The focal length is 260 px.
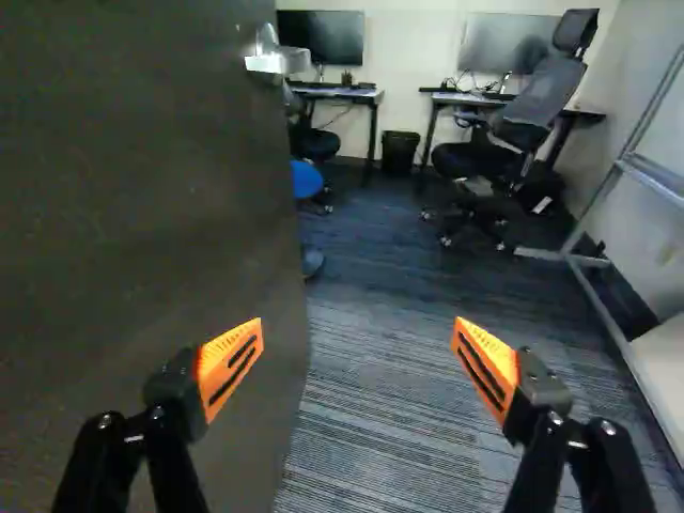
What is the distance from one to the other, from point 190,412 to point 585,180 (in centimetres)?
267.9

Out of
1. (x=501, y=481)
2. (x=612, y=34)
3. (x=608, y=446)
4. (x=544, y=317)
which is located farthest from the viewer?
(x=612, y=34)

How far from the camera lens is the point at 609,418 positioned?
3.018 ft

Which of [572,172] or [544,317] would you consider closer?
[544,317]

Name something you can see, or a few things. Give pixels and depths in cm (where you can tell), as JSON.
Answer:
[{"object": "bin", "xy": [400, 152], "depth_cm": 250.1}, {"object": "office chair", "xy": [514, 128]}, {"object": "silver handle", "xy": [277, 58]}, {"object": "dark door", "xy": [139, 235]}]

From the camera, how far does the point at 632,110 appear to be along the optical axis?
1.528 meters

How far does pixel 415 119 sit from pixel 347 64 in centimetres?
78.1

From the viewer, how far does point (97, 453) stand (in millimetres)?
88

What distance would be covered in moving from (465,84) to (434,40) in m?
0.440

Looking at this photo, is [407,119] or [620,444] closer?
[620,444]

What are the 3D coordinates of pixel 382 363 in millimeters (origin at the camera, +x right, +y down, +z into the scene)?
(134, 412, 1080)

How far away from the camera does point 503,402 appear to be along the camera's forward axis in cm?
12.1

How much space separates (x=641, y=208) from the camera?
53.39 inches

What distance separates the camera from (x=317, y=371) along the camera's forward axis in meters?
1.046

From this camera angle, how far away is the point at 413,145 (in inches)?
97.84

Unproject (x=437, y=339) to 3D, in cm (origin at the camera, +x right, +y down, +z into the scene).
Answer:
(40.5, 33.6, 118.0)

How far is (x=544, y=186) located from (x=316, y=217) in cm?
187.6

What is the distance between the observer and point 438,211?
2.129 m
